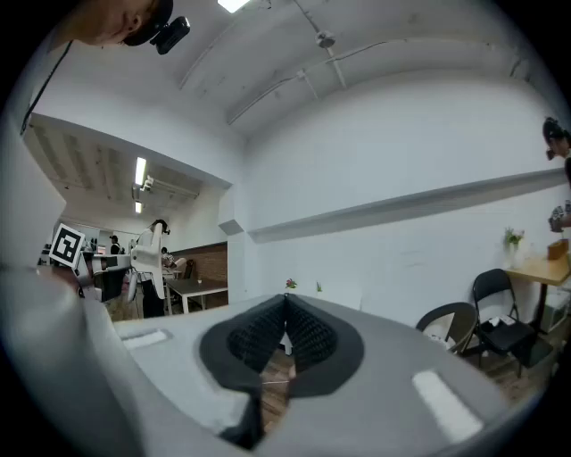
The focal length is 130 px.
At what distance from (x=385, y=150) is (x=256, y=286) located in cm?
201.6

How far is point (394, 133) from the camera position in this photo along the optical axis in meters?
0.86

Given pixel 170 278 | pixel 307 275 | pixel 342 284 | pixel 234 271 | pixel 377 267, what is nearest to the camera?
pixel 377 267

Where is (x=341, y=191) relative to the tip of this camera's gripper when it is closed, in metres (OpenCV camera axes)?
(0.476, -0.365, 0.989)

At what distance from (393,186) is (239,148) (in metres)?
2.16

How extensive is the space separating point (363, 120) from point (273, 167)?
3.775 feet

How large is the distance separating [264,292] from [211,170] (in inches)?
65.63

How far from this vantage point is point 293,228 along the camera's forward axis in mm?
1505

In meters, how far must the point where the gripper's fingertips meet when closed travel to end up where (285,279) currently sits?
1.45

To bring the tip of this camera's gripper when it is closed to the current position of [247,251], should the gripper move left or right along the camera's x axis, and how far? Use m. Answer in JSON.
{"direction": "left", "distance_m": 0.491}

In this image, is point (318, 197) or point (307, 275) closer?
point (318, 197)

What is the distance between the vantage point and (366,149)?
3.308 feet

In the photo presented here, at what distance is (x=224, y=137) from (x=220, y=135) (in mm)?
67

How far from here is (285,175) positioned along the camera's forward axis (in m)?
1.49

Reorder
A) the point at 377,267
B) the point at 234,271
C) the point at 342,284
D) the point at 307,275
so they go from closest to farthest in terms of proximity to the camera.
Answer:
the point at 377,267, the point at 342,284, the point at 307,275, the point at 234,271

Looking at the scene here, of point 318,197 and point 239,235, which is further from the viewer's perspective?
point 239,235

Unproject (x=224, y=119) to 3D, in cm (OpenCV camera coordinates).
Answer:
(-100.8, -175.2, 171.5)

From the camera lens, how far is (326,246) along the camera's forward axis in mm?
1259

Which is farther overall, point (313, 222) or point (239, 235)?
point (239, 235)

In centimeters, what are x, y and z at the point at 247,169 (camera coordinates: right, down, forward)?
(-60.7, -90.5, 194.5)

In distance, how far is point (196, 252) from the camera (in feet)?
9.87

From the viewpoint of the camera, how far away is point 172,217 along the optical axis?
15.870ft

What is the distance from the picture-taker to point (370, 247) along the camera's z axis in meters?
1.04

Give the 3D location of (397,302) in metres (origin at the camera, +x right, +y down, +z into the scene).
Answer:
(0.898, 0.606, 0.828)

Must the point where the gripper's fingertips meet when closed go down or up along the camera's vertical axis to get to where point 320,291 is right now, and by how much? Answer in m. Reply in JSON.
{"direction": "down", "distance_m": 0.525}

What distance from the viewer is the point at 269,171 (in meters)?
1.64

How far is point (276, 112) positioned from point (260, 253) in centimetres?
207.3
